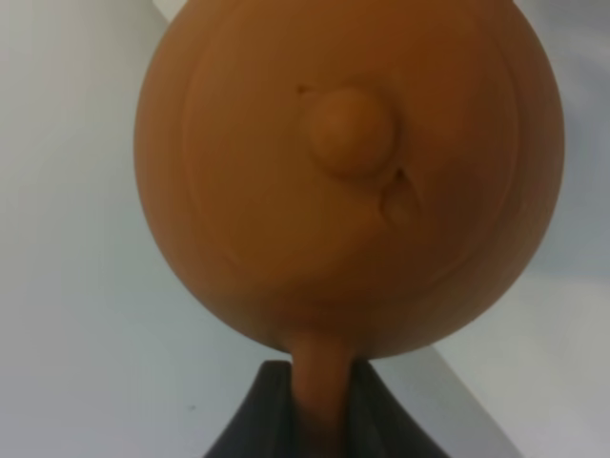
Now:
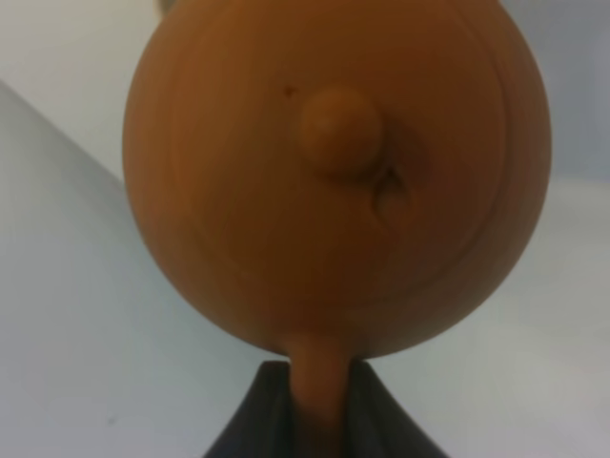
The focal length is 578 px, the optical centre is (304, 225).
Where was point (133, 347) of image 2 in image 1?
[209, 317]
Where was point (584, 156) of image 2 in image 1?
out of view
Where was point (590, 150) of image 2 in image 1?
out of view
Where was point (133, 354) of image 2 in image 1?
[208, 325]
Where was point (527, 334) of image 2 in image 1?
out of view
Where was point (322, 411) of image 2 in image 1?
moved
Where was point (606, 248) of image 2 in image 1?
out of view
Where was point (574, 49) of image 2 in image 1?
out of view
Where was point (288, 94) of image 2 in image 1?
moved
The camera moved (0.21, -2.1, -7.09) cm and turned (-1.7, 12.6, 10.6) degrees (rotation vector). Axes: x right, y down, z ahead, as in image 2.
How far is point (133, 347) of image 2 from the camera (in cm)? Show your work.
Match in image 1: (209, 317)
Lens distortion: small
With the camera's turn undone = (209, 317) rotated by (1.7, -12.6, -10.6) degrees = (91, 333)
Parallax in x = 91 − 133 = -42 px
Pixels from centre = 91 − 304 = -213 px
Depth = (focal length × move right − pixels from centre × move ahead) ÷ parallax = (578 × 0.21 − (-213) × (-7.09)) ÷ (-42) = (121.38 − 1510.17) ÷ (-42) = -1388.79 ÷ (-42) = 33.1 cm
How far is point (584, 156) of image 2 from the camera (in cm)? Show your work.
Match in image 1: out of view, so can't triangulate
Depth by eye ≈ 21.3 cm
